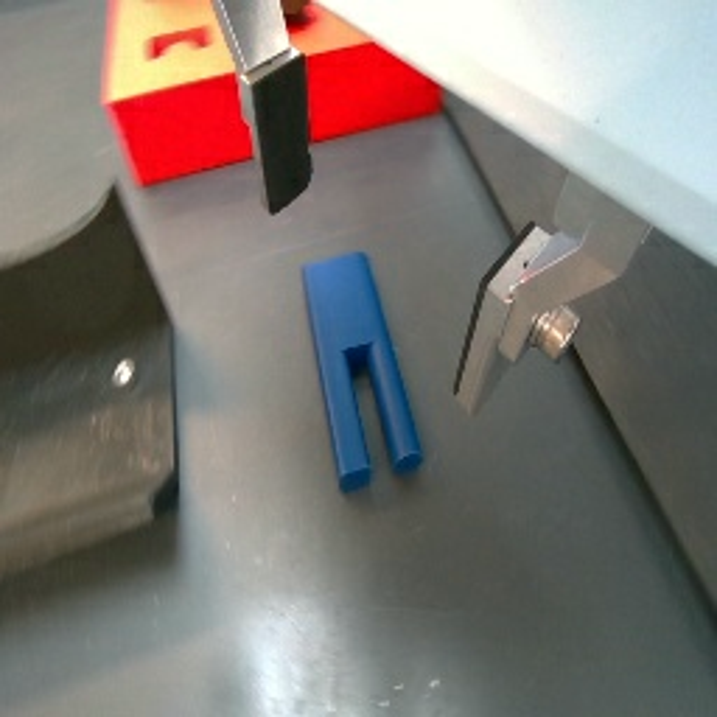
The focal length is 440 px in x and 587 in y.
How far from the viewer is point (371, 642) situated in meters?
0.174

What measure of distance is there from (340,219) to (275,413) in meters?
0.114

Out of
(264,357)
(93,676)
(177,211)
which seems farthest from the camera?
(177,211)

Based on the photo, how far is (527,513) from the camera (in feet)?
0.639

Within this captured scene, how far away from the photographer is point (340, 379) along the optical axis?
21.2cm

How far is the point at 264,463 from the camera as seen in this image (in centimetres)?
21.0

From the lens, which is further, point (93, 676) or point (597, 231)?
point (93, 676)

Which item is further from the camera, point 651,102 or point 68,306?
point 68,306

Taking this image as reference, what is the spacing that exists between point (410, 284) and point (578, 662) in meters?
0.161

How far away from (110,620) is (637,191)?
209 mm

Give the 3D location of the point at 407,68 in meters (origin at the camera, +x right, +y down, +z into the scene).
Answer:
(0.041, -0.155, 0.309)

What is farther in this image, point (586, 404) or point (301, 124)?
point (586, 404)

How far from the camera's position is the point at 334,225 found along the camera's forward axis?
0.284 metres

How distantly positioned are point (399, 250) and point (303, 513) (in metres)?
0.137

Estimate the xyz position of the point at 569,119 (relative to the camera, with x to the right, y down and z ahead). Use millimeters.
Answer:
(32, -27, 64)

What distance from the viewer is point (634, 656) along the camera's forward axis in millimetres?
168

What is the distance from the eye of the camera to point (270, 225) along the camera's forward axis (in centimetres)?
28.6

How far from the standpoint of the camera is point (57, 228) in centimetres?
29.3

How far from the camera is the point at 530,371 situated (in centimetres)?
22.9

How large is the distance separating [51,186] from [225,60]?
0.147 meters

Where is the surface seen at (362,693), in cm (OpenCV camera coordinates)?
(0.5, 9.6, 16.6)

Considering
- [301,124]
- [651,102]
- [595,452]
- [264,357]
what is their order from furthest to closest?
1. [264,357]
2. [595,452]
3. [301,124]
4. [651,102]

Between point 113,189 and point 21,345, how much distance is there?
0.295ft
